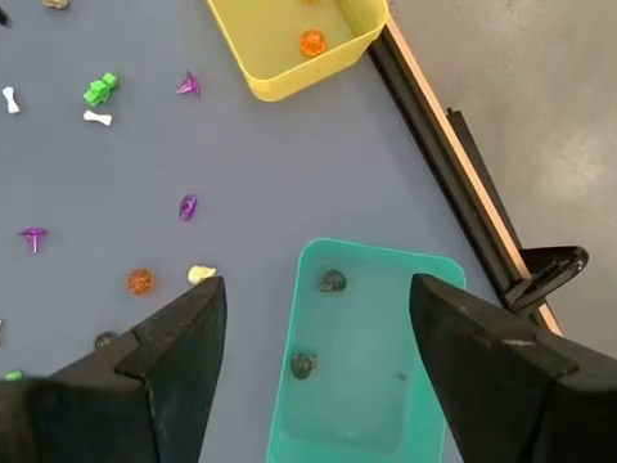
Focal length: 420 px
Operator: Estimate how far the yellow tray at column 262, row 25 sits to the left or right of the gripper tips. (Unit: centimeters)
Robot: Approximately 2.4 cm left.
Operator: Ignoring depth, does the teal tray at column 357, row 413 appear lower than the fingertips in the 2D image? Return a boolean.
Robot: True.
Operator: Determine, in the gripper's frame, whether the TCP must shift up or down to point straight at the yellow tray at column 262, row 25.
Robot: It's up.
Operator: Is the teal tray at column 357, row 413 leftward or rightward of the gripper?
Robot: right
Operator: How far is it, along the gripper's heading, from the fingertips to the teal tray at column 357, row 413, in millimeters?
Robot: 193 mm from the fingertips.
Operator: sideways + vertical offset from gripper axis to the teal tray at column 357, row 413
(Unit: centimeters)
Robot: The gripper should go 6.1 cm right and 22.5 cm down.
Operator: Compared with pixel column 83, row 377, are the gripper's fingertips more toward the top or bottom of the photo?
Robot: The gripper's fingertips are nearer the top of the photo than pixel column 83, row 377.
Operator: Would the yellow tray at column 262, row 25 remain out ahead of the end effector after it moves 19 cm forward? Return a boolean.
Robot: True
